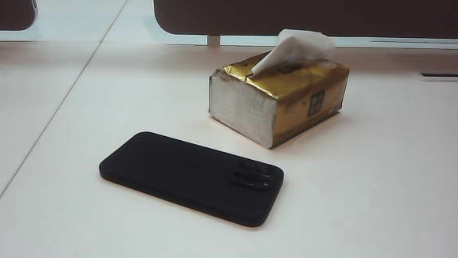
To be placed on the box at (x=271, y=106), does the phone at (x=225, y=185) have to go down or up in the frame? Answer: up
Looking at the gripper camera image, is the box at (x=271, y=106) narrower than 12 cm? Answer: yep
